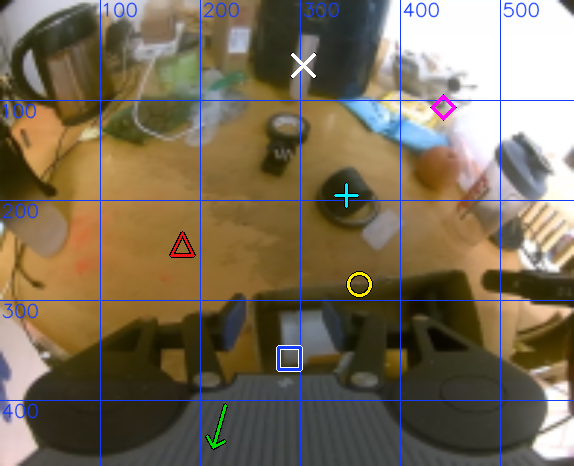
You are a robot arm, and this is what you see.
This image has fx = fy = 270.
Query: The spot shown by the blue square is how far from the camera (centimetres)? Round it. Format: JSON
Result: {"answer_cm": 22}
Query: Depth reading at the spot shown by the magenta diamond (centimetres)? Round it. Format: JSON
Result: {"answer_cm": 48}
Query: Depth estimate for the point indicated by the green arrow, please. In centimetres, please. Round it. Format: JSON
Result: {"answer_cm": 4}
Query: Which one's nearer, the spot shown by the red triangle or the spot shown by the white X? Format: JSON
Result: {"answer": "spot shown by the red triangle"}
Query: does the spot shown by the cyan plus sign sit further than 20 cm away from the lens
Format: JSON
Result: {"answer": true}
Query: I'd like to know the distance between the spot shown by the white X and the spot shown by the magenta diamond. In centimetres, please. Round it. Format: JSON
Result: {"answer_cm": 35}
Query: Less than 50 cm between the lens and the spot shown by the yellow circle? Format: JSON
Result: {"answer": true}
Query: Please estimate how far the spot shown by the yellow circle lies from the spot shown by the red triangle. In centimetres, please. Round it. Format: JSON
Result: {"answer_cm": 21}
